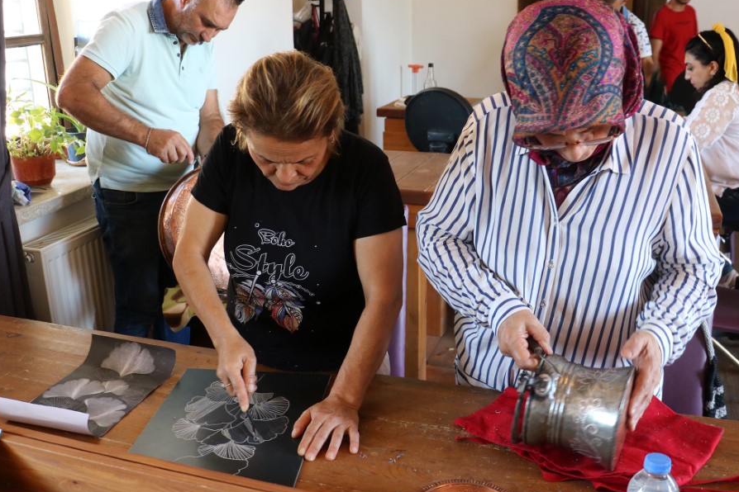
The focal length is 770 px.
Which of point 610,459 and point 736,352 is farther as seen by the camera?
point 736,352

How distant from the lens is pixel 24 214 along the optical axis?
8.65ft

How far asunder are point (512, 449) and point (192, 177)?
4.32 feet

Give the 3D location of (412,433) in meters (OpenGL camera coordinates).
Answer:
(0.07, -0.33, -1.34)

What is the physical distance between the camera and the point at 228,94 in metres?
3.99

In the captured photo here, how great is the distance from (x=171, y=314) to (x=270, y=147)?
1.53 m

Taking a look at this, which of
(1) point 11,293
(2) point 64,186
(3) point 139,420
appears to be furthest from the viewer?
(2) point 64,186

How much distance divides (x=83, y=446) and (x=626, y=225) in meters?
0.97

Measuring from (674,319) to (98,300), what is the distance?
2.31 meters

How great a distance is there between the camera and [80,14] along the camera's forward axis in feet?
11.3

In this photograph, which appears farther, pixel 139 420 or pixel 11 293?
pixel 11 293

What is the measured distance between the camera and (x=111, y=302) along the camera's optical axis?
3.09m

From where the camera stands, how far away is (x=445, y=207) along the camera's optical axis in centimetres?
148

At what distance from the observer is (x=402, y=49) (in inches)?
273

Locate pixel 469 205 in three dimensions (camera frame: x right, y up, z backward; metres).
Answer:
(0.19, 0.08, -1.46)

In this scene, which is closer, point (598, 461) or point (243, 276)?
point (598, 461)

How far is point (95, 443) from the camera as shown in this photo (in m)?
1.33

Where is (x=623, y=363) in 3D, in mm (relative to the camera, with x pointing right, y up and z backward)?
(494, -229, -1488)

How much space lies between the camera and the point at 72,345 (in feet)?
5.60

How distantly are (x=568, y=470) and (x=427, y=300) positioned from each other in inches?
84.9

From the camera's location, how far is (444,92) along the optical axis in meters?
3.51

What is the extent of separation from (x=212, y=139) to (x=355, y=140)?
1558 millimetres

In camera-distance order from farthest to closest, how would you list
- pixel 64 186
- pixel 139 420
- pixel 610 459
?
pixel 64 186 > pixel 139 420 > pixel 610 459
